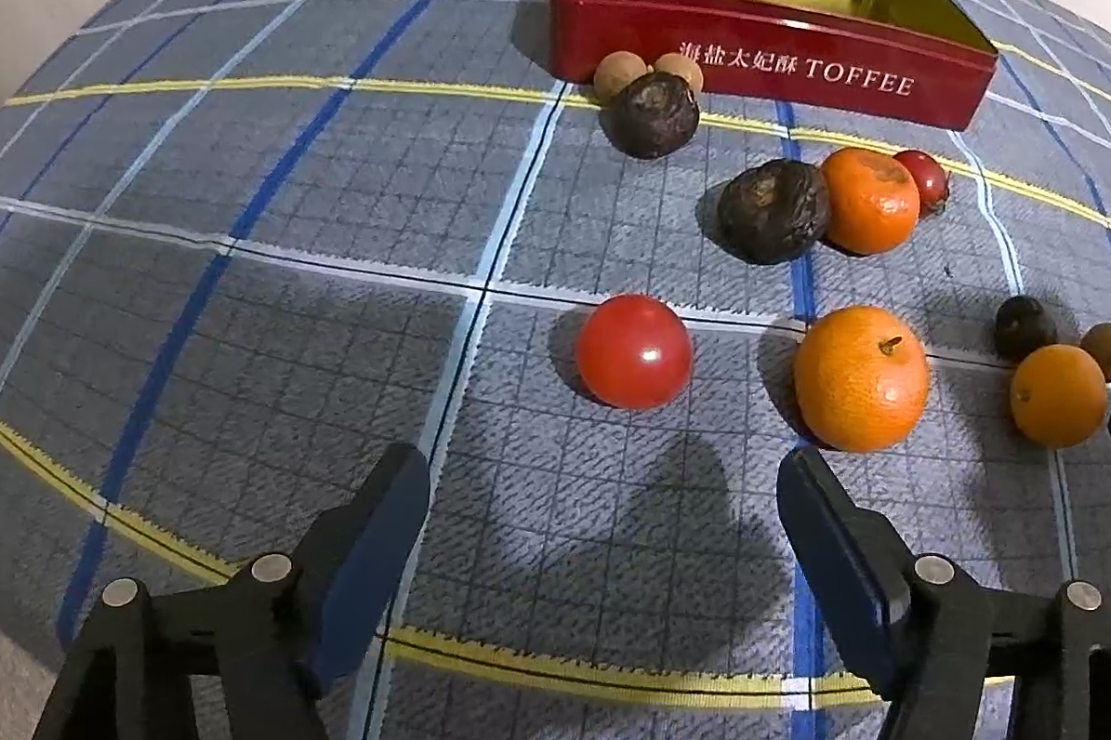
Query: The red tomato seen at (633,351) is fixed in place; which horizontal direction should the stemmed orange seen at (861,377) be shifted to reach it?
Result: left
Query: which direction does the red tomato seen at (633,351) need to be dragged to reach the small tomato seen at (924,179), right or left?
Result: right
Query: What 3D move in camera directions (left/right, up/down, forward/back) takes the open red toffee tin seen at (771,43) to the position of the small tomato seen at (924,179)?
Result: 5.2 centimeters to the right, 6.8 centimeters down, 3.4 centimeters back
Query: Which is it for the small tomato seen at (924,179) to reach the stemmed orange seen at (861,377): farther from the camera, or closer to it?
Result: closer
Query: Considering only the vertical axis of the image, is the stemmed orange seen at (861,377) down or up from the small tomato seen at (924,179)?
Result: down
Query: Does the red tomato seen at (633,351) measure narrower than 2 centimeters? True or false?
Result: false
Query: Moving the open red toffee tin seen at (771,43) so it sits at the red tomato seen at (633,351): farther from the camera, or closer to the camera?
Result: closer
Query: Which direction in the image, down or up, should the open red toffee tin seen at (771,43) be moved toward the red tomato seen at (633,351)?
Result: down
